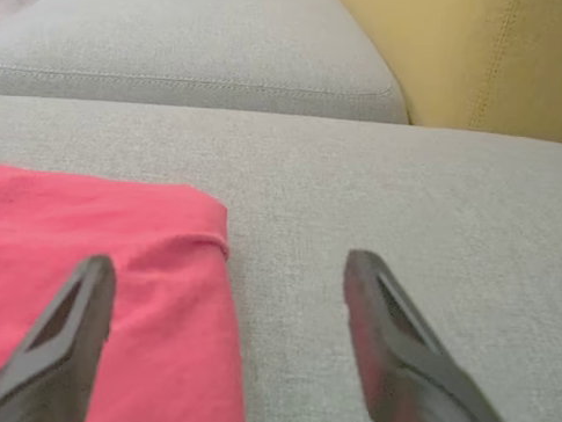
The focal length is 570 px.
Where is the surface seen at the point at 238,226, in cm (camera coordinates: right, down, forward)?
(-2.3, 0.8, 30.3)

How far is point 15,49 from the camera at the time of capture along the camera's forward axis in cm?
66.3

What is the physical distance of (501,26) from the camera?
0.611 m

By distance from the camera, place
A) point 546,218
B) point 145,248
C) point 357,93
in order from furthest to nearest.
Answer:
point 357,93 → point 546,218 → point 145,248

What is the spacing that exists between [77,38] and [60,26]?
0.164 feet

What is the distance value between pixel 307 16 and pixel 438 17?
0.721ft

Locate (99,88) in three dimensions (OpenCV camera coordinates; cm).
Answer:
(-21.3, -14.3, 65.3)

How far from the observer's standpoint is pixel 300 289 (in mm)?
268

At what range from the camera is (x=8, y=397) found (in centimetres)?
7.3

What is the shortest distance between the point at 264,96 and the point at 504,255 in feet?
1.353

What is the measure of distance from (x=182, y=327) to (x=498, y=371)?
0.137 m

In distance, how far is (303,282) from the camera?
0.893ft

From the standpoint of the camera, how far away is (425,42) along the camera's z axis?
0.755m

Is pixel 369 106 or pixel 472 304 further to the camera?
pixel 369 106

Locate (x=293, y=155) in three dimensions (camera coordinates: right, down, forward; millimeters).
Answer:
(8, -37, 392)

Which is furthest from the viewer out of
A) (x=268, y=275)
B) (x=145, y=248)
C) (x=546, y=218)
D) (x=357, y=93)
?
(x=357, y=93)

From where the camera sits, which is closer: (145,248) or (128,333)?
(128,333)

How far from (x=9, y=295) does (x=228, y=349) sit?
0.265 ft

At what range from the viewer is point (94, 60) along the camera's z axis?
0.662 meters

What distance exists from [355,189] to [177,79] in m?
0.373

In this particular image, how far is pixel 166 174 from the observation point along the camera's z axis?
33.8cm

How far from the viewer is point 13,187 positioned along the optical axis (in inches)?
9.27

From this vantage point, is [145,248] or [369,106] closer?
[145,248]
